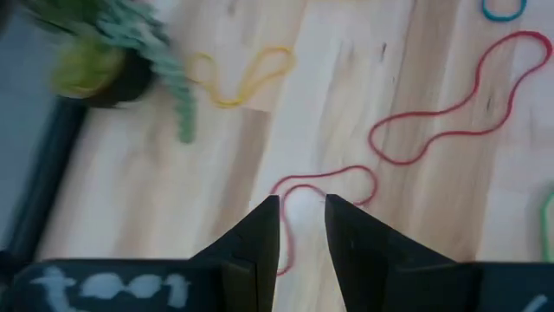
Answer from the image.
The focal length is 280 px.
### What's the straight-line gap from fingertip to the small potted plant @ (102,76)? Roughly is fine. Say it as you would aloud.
Twenty-three centimetres.

